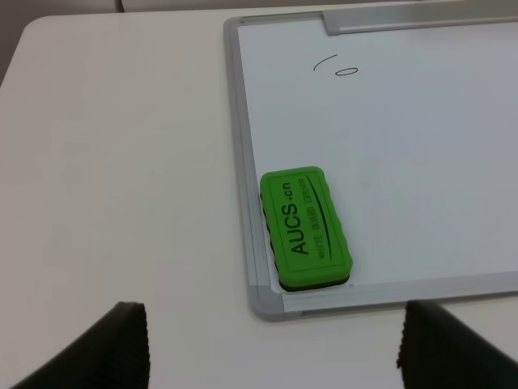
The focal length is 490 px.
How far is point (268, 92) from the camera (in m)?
0.535
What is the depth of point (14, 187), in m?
0.463
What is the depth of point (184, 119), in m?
0.513
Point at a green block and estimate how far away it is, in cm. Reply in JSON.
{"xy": [313, 259], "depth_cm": 38.6}
